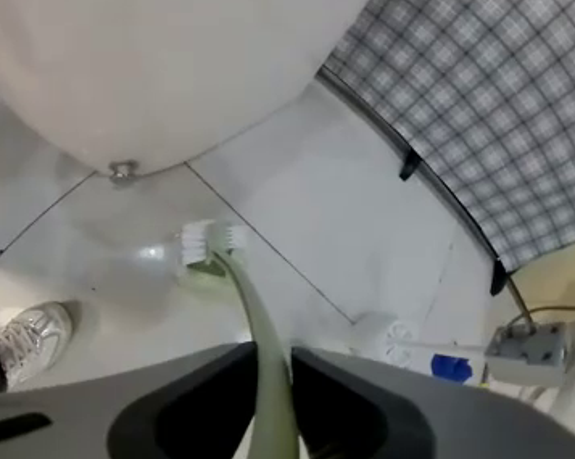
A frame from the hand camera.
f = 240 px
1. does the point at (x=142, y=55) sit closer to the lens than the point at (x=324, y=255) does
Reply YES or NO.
YES
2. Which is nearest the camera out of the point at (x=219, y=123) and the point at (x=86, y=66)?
Looking at the point at (x=219, y=123) and the point at (x=86, y=66), the camera sits closer to the point at (x=86, y=66).
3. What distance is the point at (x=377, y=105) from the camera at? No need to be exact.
The image puts the point at (x=377, y=105) at a depth of 0.67 m.
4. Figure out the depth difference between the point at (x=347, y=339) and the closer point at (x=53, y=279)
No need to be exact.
The extra depth of the point at (x=347, y=339) over the point at (x=53, y=279) is 0.17 m.
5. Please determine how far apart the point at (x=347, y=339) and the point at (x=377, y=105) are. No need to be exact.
The distance of the point at (x=347, y=339) from the point at (x=377, y=105) is about 0.65 m.
